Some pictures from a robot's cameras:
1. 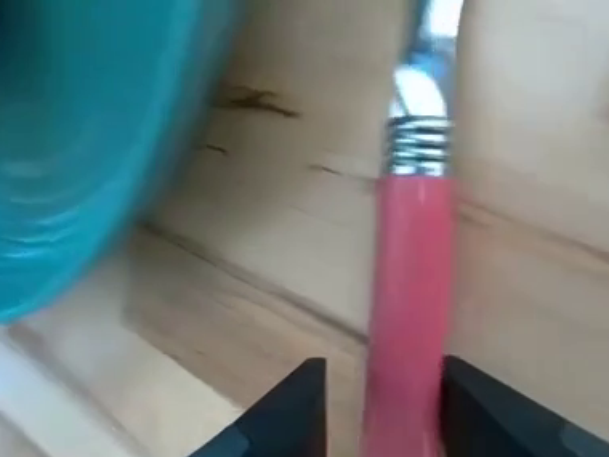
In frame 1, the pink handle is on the right.
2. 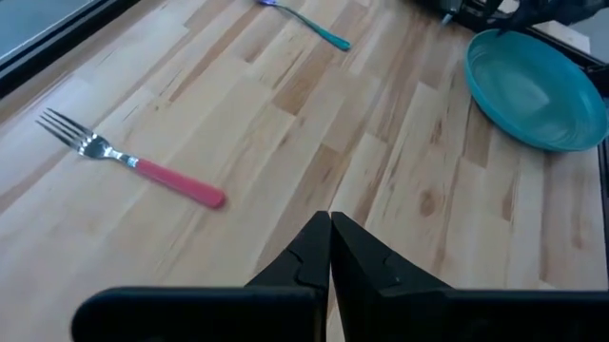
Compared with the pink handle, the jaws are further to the right in the image.
